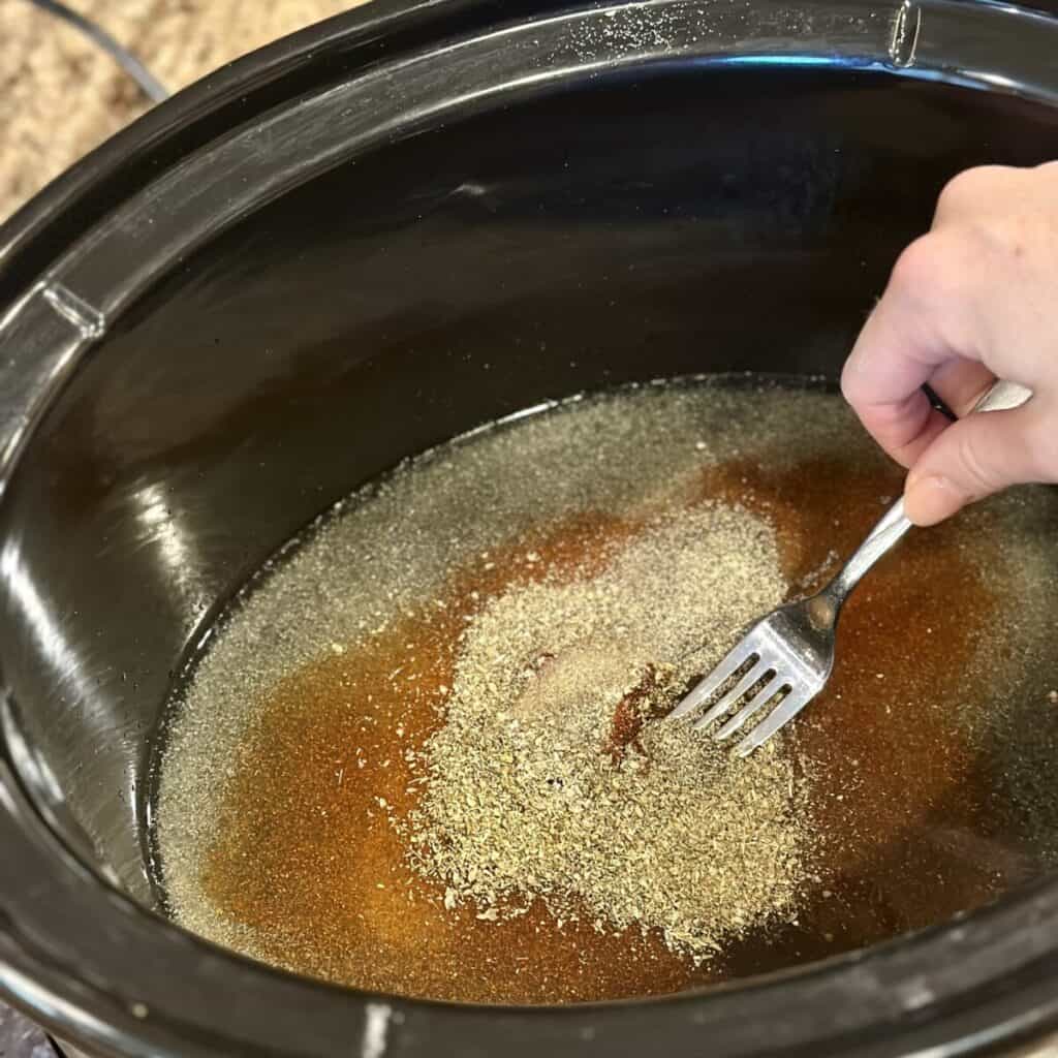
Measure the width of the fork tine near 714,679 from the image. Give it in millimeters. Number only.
5

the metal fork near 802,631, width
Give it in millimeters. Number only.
21

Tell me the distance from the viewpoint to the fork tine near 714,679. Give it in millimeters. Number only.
554

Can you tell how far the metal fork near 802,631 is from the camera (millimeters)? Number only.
562

